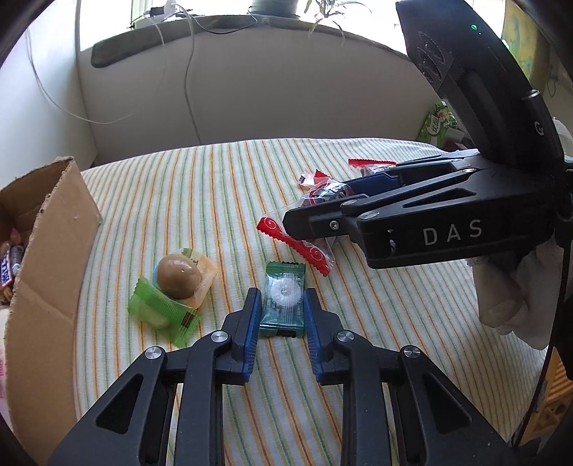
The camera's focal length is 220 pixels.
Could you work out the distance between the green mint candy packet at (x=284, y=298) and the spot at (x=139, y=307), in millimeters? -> Approx. 85 mm.
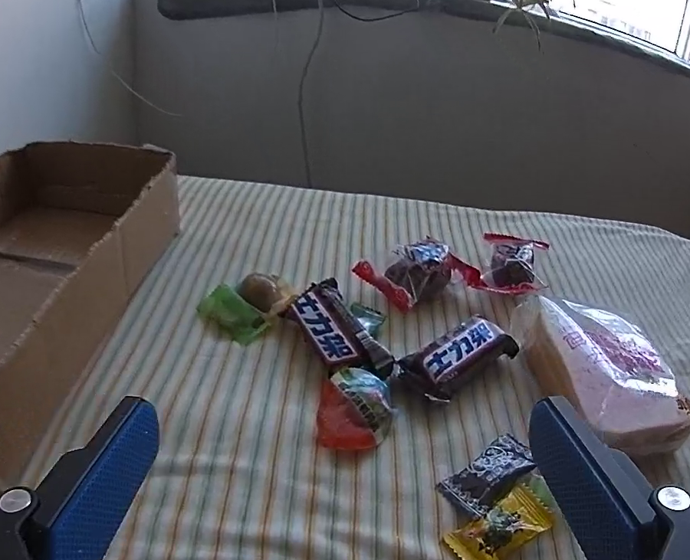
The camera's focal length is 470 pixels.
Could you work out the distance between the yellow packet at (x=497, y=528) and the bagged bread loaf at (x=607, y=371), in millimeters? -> Approx. 99 mm.
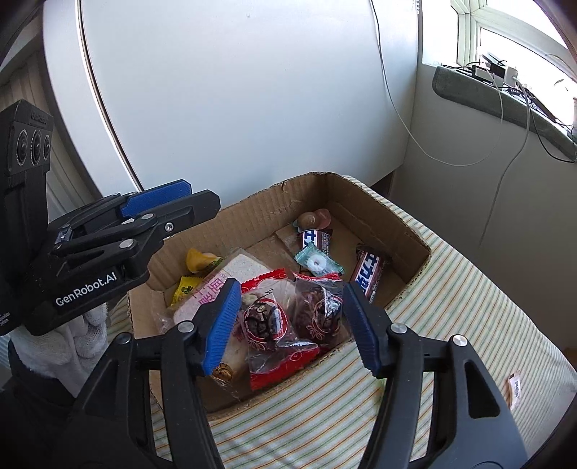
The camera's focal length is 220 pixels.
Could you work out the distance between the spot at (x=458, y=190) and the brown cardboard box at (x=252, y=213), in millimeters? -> Approx. 532 mm.
